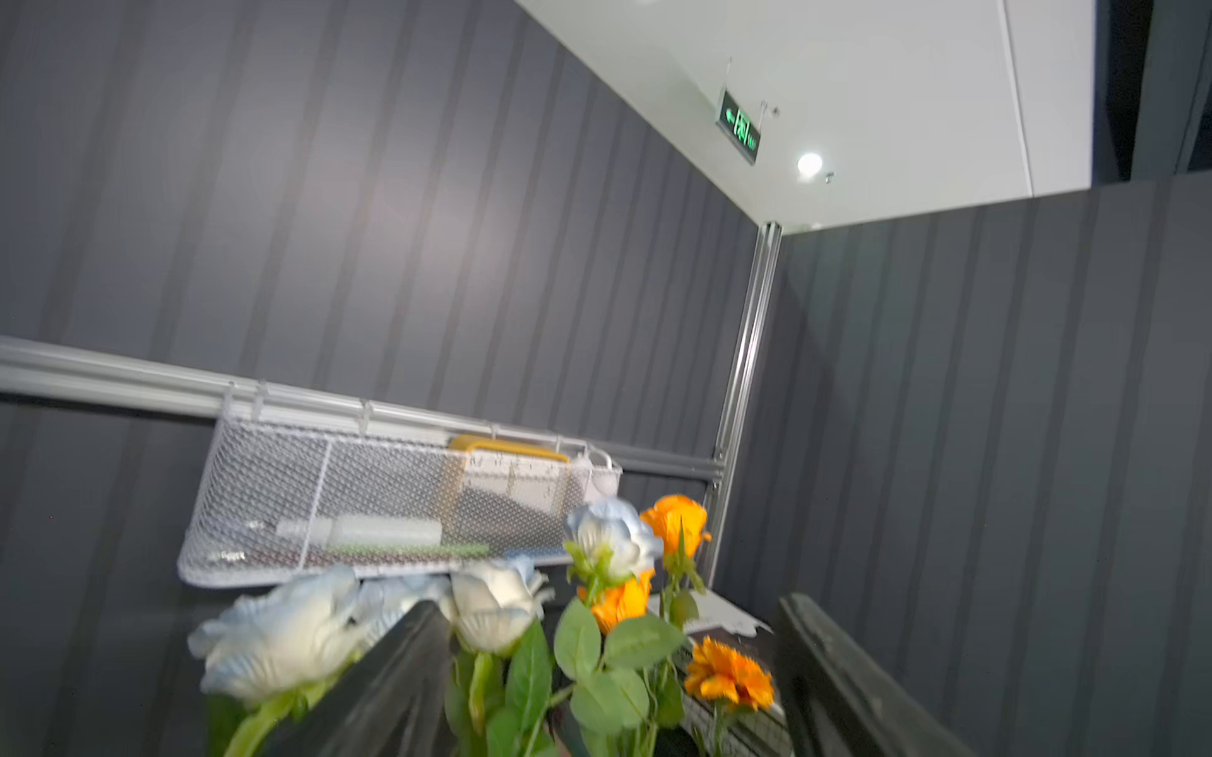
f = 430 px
Input: Cutting a strip off one side of this photo to lose the orange marigold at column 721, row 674 but keep the white rose at column 499, row 597, which side should I cut, right or left?
Output: right
Input: If the white rose at column 499, row 597 tows the orange marigold behind it, which way is the pair heading in the image, left or right?
Output: left
Input: If I tell someone to run a cable straight from the camera to one object, which needs more cable, the orange rose at column 675, row 516 or the white rose at column 499, row 597?
Output: the orange rose
Input: Suppose a sound pulse were emitted from the camera. Which would it hit sooner, the white rose at column 499, row 597 or the orange rose at column 675, row 516?
Output: the white rose
Input: If this photo were flipped upside down, would the orange marigold appear above the orange rose at column 675, row 516?
Output: yes
